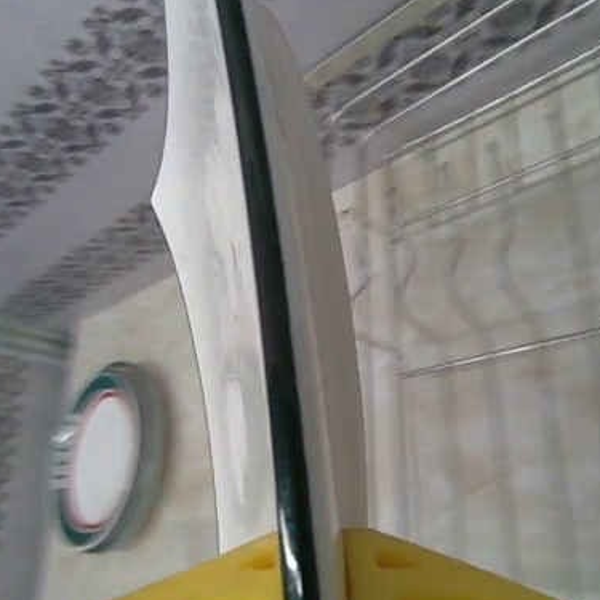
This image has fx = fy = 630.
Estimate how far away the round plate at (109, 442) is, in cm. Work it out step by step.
True span ~ 18.7 cm
Edges: (99, 550), (116, 364)
Span in pixels = sqrt((116 - 99)**2 + (550 - 364)**2) = 187 px
Depth = focal length * true span / span in pixels = 630 * 18.7 / 187 = 63.0 cm
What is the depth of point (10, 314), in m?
0.828
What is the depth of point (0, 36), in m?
0.386
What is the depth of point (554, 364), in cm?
36.2
